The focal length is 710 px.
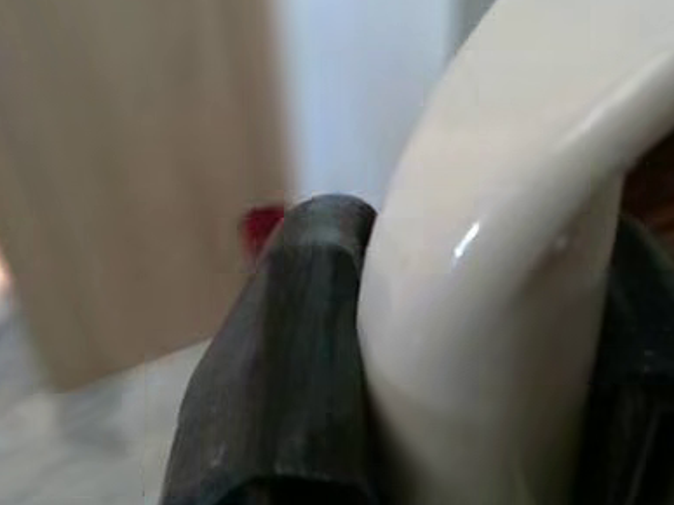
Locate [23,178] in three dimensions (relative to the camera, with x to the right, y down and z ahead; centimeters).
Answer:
(-40.8, -9.7, 93.2)

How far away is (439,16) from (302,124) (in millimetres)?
385

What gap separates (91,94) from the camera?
3.014 feet

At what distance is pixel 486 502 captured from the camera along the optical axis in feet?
0.205

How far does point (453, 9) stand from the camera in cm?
64.9

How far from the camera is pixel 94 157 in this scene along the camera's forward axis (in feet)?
3.152

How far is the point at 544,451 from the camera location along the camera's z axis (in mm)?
62

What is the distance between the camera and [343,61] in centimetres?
84.7

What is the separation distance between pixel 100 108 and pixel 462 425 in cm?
95.1

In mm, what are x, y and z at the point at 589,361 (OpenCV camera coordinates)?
(22, 9, 61)

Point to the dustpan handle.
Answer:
(577, 161)

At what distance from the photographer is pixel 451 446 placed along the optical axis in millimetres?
60

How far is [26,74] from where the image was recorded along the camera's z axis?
2.886 feet
